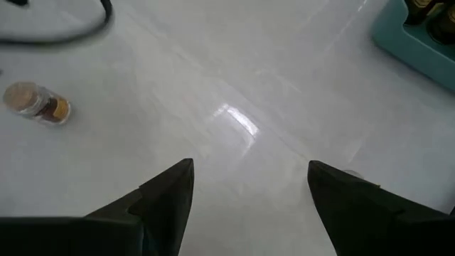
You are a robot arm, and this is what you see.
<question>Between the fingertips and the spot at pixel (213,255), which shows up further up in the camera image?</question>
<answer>the fingertips</answer>
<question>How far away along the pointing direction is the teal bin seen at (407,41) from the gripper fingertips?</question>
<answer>217 millimeters</answer>
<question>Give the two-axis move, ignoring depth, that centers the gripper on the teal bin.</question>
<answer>right by 215 millimeters, then up by 58 millimeters</answer>
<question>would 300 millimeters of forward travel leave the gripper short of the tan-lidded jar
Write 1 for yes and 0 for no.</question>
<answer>0</answer>
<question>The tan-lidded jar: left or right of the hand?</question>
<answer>left</answer>
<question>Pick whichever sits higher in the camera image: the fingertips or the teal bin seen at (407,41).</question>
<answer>the teal bin seen at (407,41)</answer>
